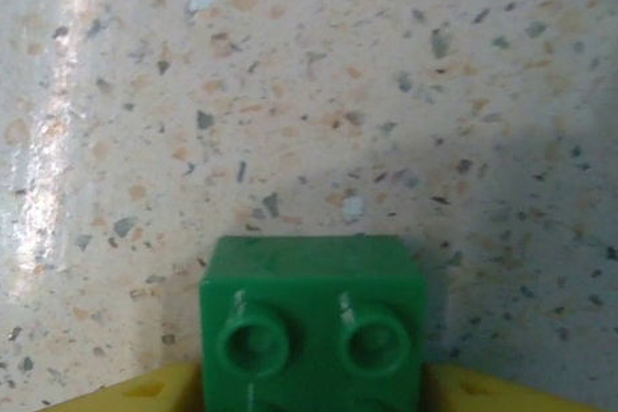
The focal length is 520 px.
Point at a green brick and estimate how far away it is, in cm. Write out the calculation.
Pixel: (314, 319)
Opposite edges: (204, 372), (419, 372)
Size in pixels = 419 − 204 = 215 px
Real size ≈ 3.1 cm
Depth = focal length × real size / size in pixels = 520 × 3.1 / 215 = 7.5 cm
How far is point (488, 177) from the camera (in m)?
0.087
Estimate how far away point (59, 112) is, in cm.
8.3
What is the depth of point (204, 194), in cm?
8.7
